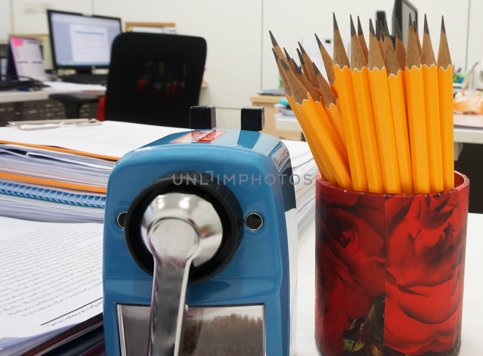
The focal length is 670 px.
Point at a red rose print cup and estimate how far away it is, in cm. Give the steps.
Position in the image: (389, 271)
Edges: (376, 355), (402, 195)
Size in the image = sqrt((402 - 376)**2 + (355 - 195)**2) = 162 px
Physical size ~ 8.5 cm
Distance = focal length * physical size / size in the image = 670 * 8.5 / 162 = 35.2 cm
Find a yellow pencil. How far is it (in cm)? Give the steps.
Position in the image: (349, 111)
Edges: (333, 14), (362, 190)
Size in the image = sqrt((362 - 333)**2 + (190 - 14)**2) = 178 px
Physical size ~ 9.2 cm
Distance = focal length * physical size / size in the image = 670 * 9.2 / 178 = 34.6 cm
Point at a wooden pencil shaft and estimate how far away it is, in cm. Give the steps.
Position in the image: (446, 108)
Edges: (441, 17), (449, 187)
Size in the image = sqrt((449 - 441)**2 + (187 - 17)**2) = 170 px
Physical size ~ 8.9 cm
Distance = focal length * physical size / size in the image = 670 * 8.9 / 170 = 35.1 cm
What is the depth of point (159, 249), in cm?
32.0
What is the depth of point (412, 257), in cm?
34.4
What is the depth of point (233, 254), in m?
0.330
